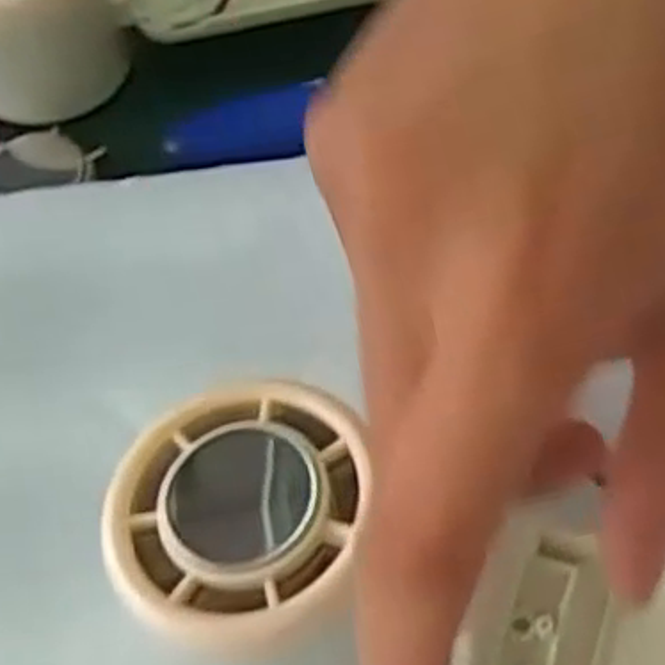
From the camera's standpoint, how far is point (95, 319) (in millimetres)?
314

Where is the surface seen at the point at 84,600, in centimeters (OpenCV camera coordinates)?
(-5.6, 6.2, 27.1)

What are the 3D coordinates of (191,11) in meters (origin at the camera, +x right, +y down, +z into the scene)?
(-0.045, -0.106, 0.365)

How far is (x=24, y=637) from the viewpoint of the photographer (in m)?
0.268

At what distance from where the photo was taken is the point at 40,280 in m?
0.320

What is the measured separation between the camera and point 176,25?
1.197ft

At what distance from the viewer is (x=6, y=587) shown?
0.901 ft

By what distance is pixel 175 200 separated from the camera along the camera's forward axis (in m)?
0.328

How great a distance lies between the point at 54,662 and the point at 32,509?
0.128 feet

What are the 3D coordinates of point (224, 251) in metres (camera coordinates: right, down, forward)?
(-0.029, -0.023, 0.318)

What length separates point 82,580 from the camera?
0.896 ft

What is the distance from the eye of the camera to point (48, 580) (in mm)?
275

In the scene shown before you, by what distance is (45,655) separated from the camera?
0.871ft
